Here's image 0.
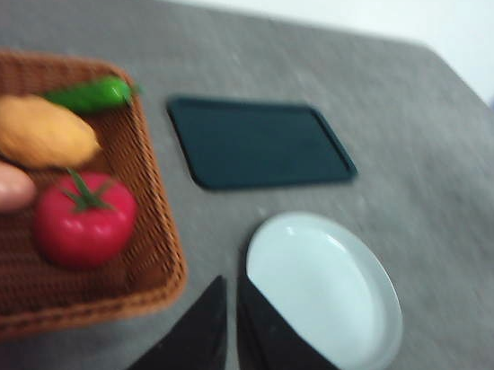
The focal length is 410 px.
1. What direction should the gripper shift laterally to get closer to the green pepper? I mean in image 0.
left
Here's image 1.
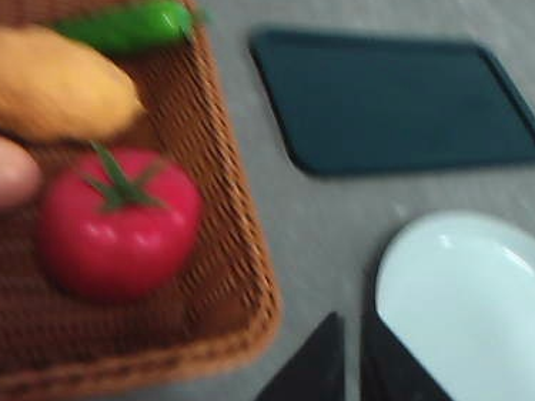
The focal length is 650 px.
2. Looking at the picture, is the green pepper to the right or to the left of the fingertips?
left
